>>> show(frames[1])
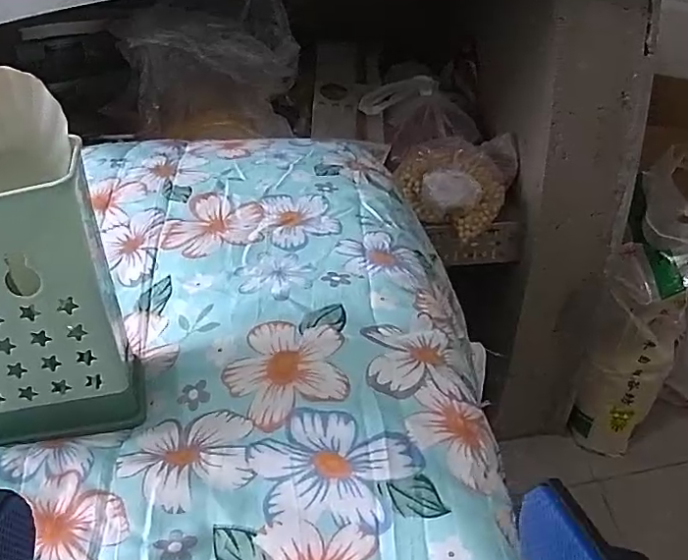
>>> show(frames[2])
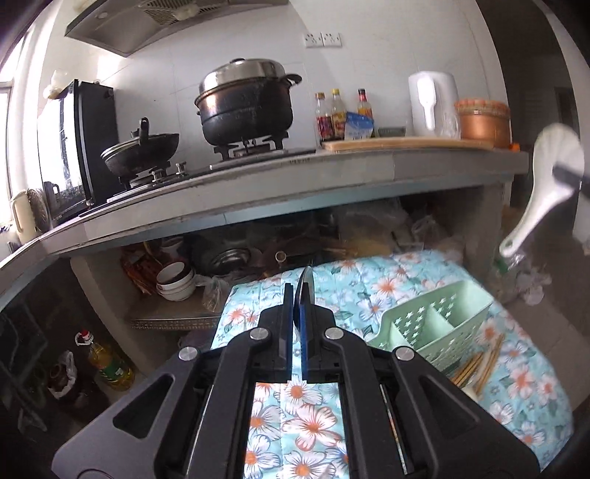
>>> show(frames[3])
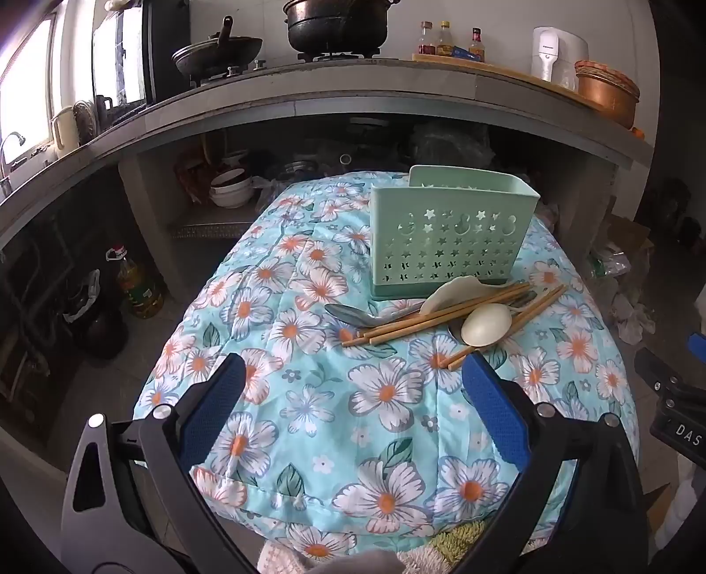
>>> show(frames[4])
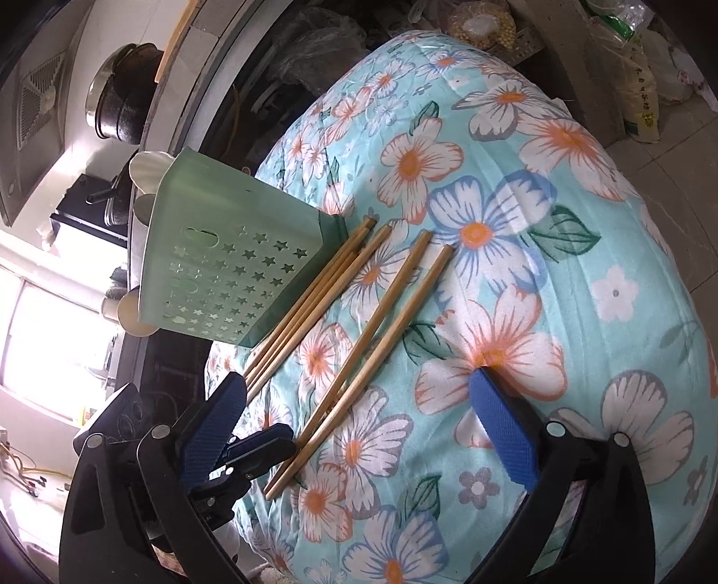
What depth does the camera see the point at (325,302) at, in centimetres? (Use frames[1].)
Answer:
36.3 cm
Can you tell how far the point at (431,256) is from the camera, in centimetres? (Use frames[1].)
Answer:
46.3 cm
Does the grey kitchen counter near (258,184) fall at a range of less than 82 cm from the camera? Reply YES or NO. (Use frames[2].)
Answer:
YES
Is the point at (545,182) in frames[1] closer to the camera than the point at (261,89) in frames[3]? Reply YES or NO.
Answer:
NO
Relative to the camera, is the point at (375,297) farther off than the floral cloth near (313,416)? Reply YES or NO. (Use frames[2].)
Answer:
YES
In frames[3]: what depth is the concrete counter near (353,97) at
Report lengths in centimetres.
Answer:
47.1 cm
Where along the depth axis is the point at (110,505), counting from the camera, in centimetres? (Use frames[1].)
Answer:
25.2 cm
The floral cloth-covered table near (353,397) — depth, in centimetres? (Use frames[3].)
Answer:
22.1 cm
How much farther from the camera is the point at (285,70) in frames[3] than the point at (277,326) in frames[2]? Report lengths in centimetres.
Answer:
32.6 cm
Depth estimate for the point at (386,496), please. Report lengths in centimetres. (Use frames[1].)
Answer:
25.3 cm
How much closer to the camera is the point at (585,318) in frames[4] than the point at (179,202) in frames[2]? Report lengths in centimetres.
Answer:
35.8 cm
